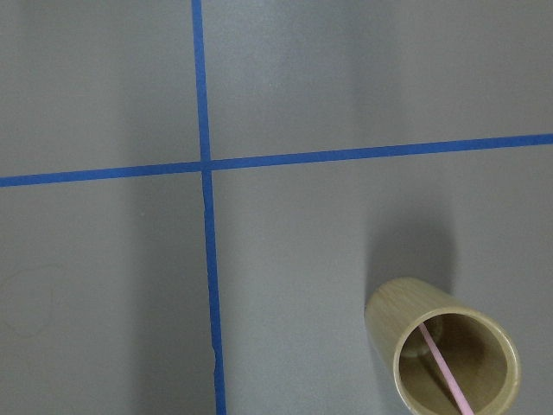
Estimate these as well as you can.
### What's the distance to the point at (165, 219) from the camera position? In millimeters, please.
401

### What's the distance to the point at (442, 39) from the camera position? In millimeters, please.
386

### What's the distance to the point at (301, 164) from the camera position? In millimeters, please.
393

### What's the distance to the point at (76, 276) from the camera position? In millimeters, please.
405

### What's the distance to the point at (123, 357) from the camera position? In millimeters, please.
401

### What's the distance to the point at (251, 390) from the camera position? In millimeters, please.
392

